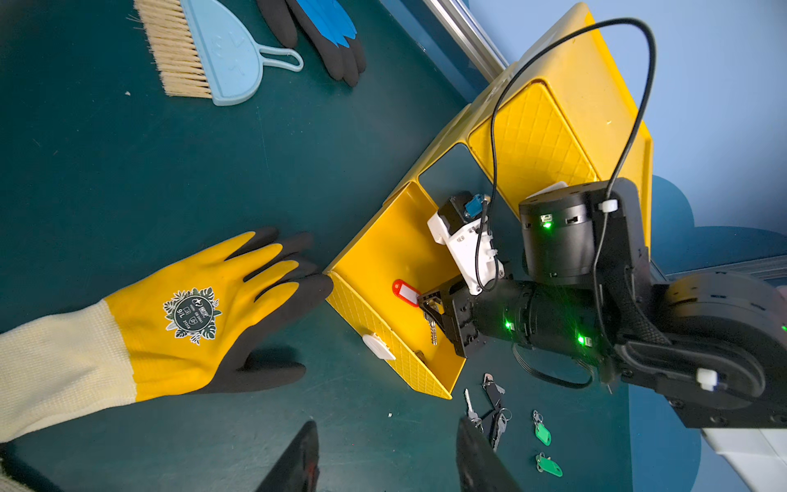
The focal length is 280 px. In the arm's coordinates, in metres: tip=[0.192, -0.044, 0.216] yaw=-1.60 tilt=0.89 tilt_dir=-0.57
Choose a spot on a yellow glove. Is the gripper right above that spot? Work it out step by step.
Yellow glove: pixel (170, 337)
Spot straight below the gripper: (277, 370)
Offset right in the picture ≈ -0.080 m
Offset up in the picture ≈ 0.026 m
Picture right, in the arm's axes = (cos(yaw), sin(yaw)) = (cos(-1.60), sin(-1.60)) = (-0.029, -1.000)
Picture up, in the arm's axes = (-sin(yaw), cos(yaw)) = (1.000, -0.029)
Move = offset right × picture right + offset up × picture up = -0.080 × (-0.029, -1.000) + 0.026 × (1.000, -0.029) = (0.028, 0.079) m
Target = tip + move = (0.192, -0.044) + (0.028, 0.079) = (0.220, 0.035) m
Length of the move = √(0.028² + 0.079²) = 0.084 m
Lined up (within 0.02 m)? 0.084 ≥ 0.02, so no
